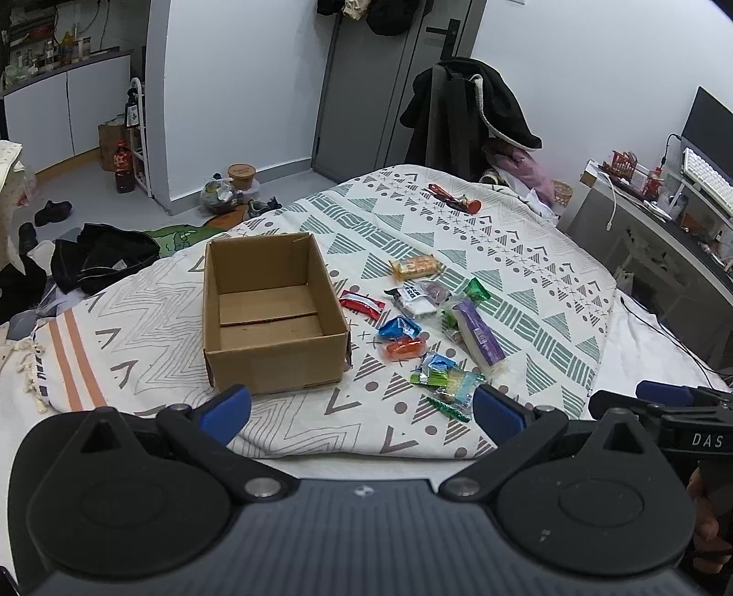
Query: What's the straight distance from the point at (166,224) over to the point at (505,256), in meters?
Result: Around 1.362 meters, point to point.
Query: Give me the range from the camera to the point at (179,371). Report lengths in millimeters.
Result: The point at (179,371) sits about 379 millimeters away.
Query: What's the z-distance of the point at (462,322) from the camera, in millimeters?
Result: 472 millimeters from the camera.
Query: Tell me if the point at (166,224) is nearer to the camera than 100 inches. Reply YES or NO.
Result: YES
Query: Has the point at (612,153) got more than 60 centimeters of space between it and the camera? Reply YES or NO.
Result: YES
